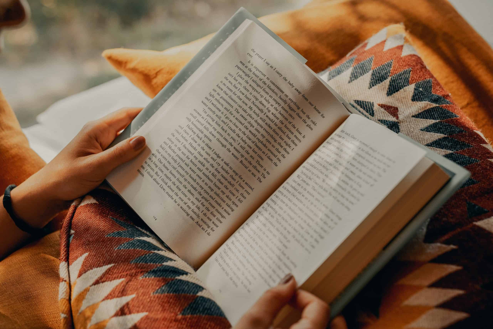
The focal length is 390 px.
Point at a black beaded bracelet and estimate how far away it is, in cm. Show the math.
Pixel: (18, 220)
Edge pixels: (3, 193), (38, 235)
Size in the image = √((38 − 3)² + (235 − 193)²) = 55 px
True size ≈ 5.6 cm
Distance from the camera = focal length × true size / size in the image = 390 × 5.6 / 55 = 39.7 cm
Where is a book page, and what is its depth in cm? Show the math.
Pixel: (227, 143)
Edge pixels: (150, 226), (300, 62)
Size in the image = √((300 − 150)² + (226 − 62)²) = 222 px
True size ≈ 19.8 cm
Distance from the camera = focal length × true size / size in the image = 390 × 19.8 / 222 = 34.8 cm
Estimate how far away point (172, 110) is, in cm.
36.8
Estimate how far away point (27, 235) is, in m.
0.41
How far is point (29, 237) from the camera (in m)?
0.41
